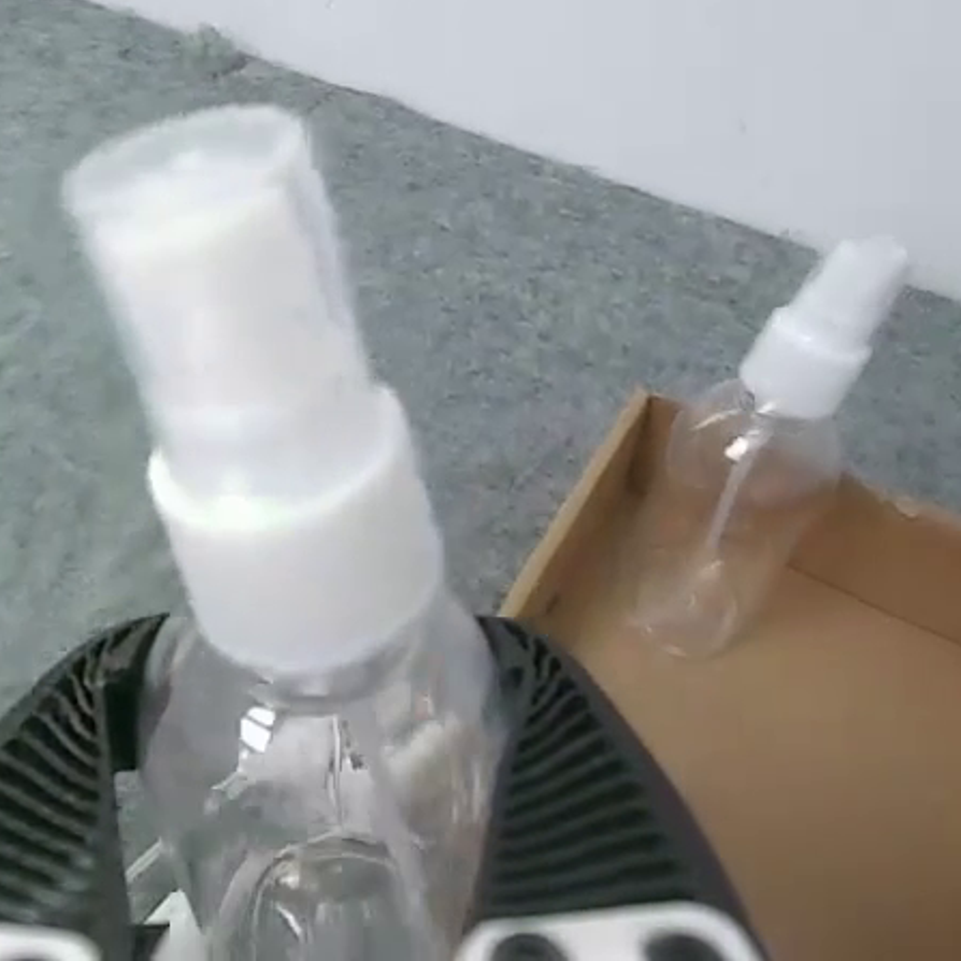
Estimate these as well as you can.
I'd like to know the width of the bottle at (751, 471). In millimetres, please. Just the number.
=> 50
